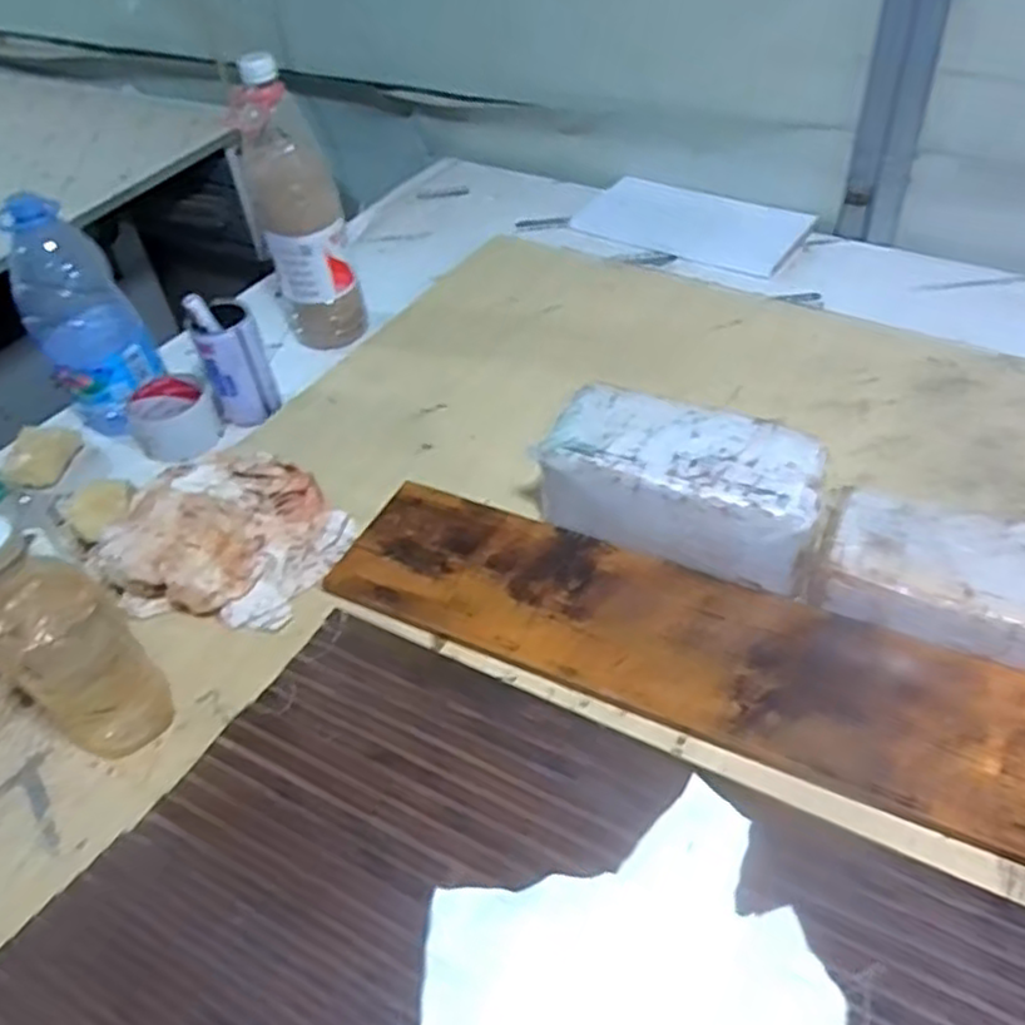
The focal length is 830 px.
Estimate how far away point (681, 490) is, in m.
0.626
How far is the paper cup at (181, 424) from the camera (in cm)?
87.7
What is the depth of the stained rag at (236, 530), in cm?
69.8
